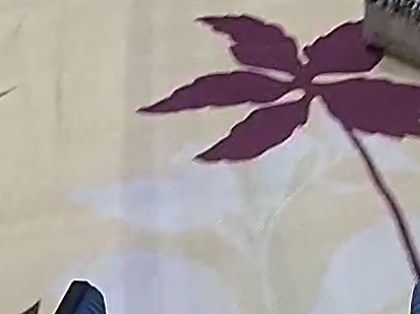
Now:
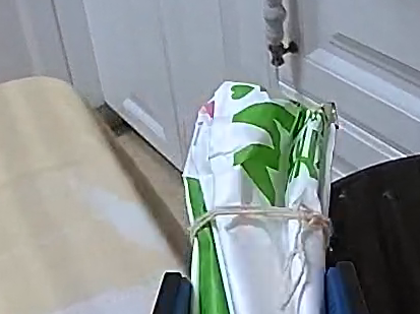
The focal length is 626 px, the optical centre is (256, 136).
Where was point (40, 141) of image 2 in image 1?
out of view
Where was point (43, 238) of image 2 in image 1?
out of view
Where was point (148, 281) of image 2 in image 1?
out of view
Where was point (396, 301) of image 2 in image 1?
out of view
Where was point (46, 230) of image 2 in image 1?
out of view
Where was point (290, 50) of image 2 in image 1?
out of view
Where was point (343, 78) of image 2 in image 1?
out of view
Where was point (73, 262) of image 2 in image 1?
out of view
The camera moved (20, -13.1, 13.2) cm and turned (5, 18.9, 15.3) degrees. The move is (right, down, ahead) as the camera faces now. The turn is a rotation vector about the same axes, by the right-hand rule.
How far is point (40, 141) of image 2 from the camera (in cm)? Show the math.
In image 1: out of view, so can't triangulate
Depth ≈ 29.2 cm
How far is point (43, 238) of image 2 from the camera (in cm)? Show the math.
In image 1: out of view, so can't triangulate
Depth ≈ 23.8 cm
